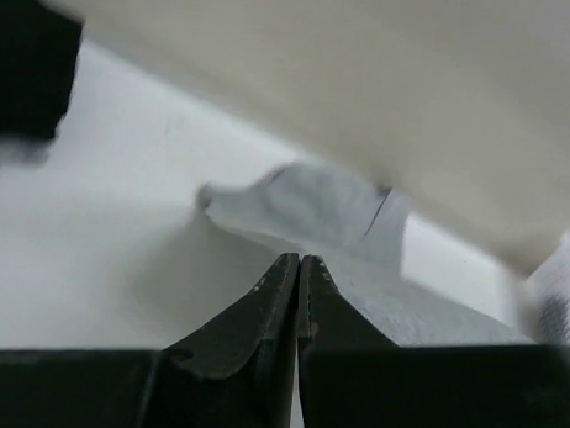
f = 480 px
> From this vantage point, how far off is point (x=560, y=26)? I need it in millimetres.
501
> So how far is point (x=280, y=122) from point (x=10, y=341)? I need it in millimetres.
415
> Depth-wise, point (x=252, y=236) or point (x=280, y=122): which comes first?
point (x=252, y=236)
